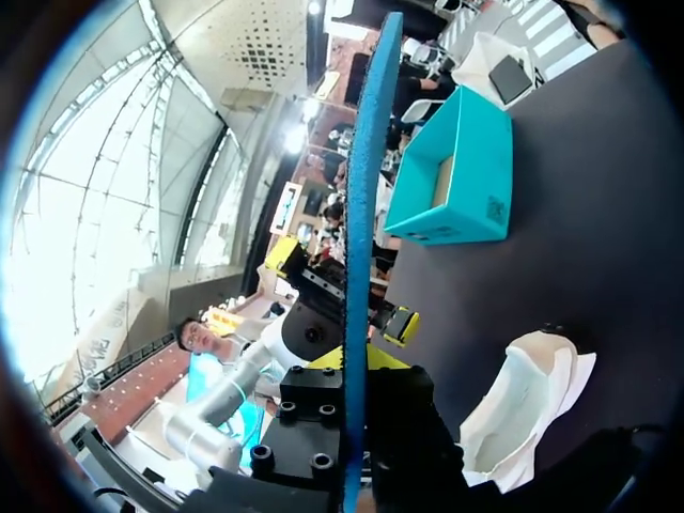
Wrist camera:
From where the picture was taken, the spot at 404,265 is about 31.7 in away.
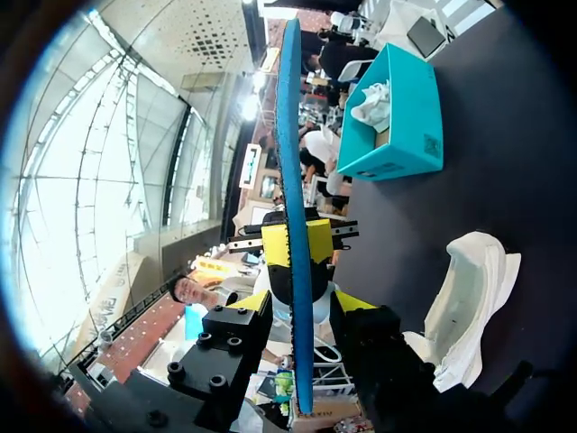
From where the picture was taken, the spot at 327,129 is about 86.7 in away.
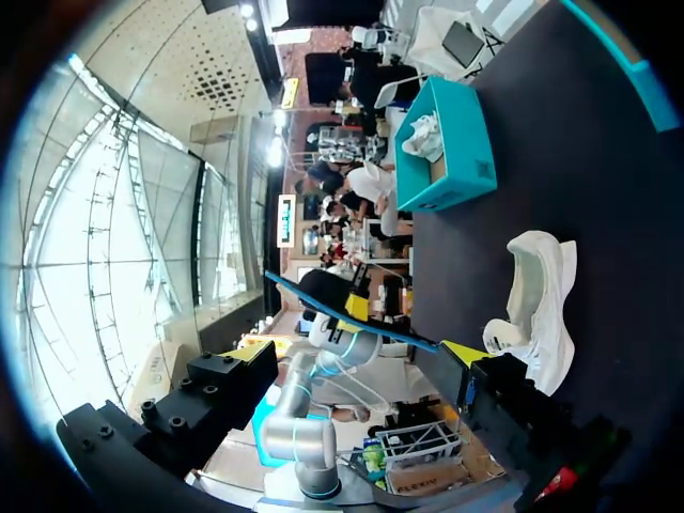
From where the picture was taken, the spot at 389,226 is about 96.6 in away.
